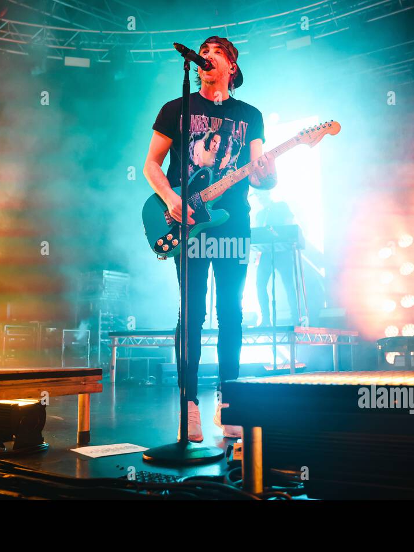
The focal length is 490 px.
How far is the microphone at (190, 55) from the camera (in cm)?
190.2
